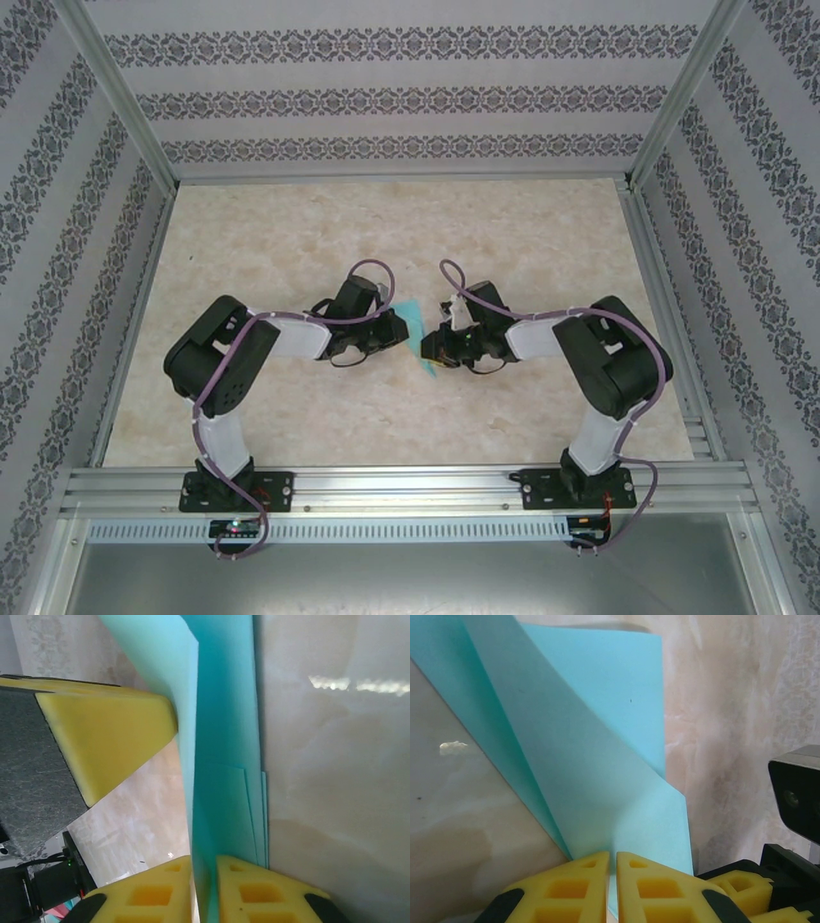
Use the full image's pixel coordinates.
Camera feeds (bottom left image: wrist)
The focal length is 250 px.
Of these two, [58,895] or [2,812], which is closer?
[2,812]

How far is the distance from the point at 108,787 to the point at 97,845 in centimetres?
23.7

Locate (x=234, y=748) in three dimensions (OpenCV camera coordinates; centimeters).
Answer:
(0.9, -0.7, 7.6)

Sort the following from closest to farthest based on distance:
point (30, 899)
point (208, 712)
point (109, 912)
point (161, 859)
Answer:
1. point (109, 912)
2. point (208, 712)
3. point (161, 859)
4. point (30, 899)

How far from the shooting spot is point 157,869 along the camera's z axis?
0.077 meters

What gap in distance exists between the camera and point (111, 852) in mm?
233

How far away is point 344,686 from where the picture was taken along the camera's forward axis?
5.1 centimetres

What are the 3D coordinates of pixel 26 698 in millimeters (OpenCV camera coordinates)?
(-40, -16, 56)

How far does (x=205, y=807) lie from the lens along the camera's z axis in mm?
92

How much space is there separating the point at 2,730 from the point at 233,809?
0.214ft

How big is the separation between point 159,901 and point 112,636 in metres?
0.126

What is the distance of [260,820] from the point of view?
0.247 ft

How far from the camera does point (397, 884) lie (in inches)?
2.03

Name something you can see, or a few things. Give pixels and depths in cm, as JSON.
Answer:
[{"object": "creased layers", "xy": [224, 743], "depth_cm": 7.9}]

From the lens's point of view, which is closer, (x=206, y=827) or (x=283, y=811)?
(x=283, y=811)

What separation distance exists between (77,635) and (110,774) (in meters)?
0.155

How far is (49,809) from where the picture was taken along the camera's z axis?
0.068 m

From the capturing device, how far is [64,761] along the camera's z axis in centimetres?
6.3
